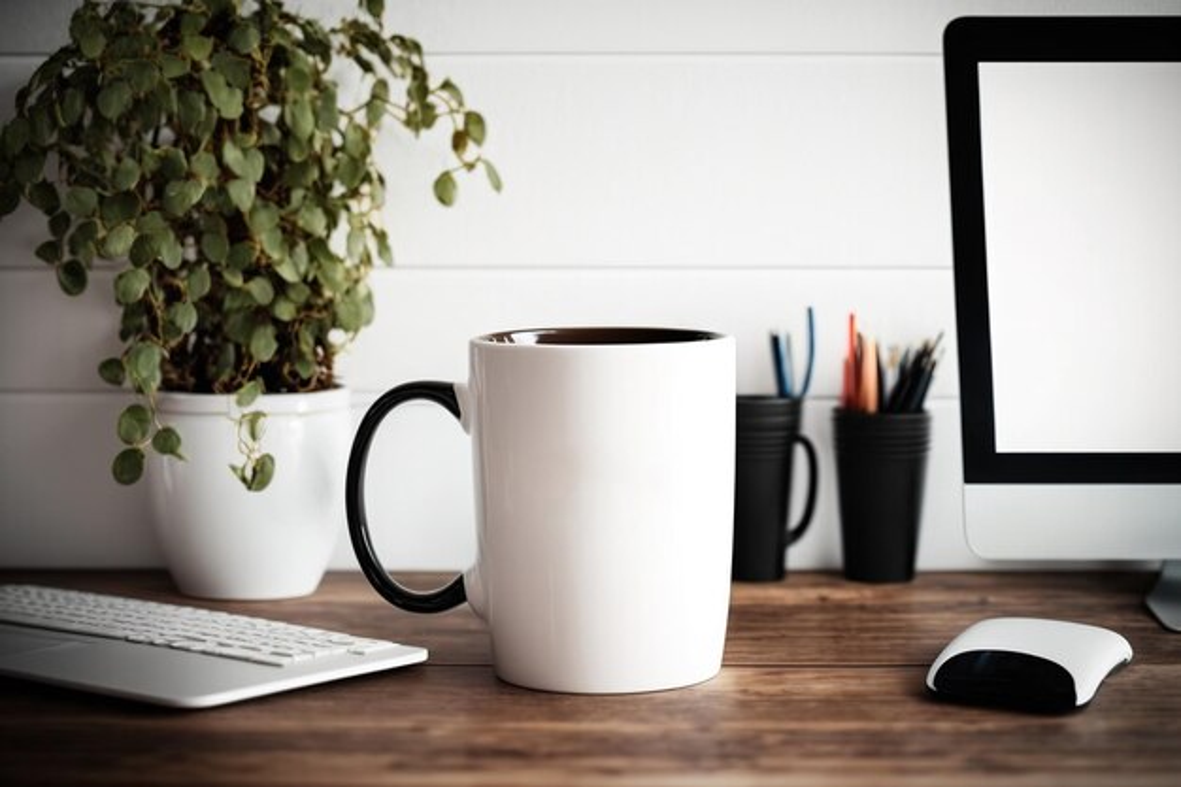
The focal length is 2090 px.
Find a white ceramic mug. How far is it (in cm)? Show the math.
Location: (589, 502)
Edges: (574, 329), (604, 691)
Apparent size = √((604 − 574)² + (691 − 329)²) = 363 px
True size ≈ 13.3 cm
Depth = focal length × true size / apparent size = 2090 × 13.3 / 363 = 76.6 cm
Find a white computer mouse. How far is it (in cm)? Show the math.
Location: (1027, 663)
Edges: (927, 674), (1131, 655)
Apparent size = √((1131 − 927)² + (674 − 655)²) = 205 px
True size ≈ 7.5 cm
Depth = focal length × true size / apparent size = 2090 × 7.5 / 205 = 76.5 cm
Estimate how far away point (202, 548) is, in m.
0.92
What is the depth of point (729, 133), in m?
0.98
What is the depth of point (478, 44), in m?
0.98
